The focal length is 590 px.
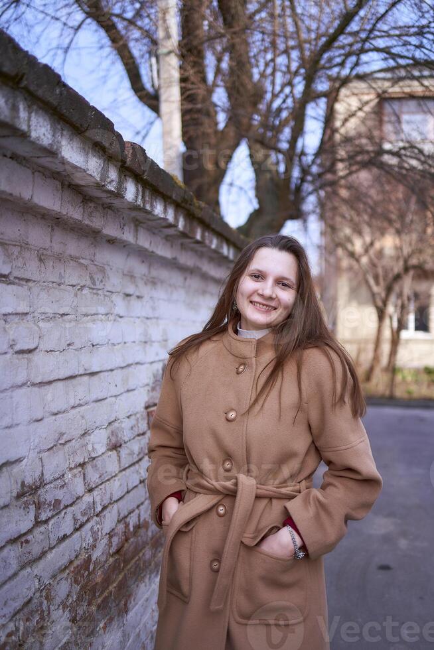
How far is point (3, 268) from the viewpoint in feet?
5.48

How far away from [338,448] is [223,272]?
9.37ft

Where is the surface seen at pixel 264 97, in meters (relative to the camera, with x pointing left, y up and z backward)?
(-0.49, 2.36, -6.13)

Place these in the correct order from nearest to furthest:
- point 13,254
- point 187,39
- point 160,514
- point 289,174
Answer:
point 13,254 → point 160,514 → point 187,39 → point 289,174

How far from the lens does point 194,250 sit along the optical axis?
3611 millimetres

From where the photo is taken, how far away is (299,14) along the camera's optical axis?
5105 millimetres

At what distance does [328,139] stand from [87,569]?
5.52m

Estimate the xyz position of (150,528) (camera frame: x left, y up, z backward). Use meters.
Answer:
(0.33, -1.03, -2.97)

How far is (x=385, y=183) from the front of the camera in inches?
358

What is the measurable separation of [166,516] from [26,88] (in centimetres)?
138

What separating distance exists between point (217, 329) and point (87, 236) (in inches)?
23.9

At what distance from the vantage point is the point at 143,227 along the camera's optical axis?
105 inches

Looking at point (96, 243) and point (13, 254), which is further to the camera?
point (96, 243)

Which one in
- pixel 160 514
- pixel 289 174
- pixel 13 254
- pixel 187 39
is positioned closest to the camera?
pixel 13 254

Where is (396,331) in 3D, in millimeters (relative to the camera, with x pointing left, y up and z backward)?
(-3917, -152, -12898)

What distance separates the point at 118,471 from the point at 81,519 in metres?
0.42

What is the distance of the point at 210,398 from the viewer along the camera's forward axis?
77.3 inches

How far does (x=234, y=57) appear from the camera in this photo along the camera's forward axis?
5.34 m

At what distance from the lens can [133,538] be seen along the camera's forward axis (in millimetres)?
2693

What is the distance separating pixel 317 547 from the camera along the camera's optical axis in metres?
1.78

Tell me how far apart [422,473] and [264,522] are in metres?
5.16

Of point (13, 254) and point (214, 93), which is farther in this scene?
point (214, 93)
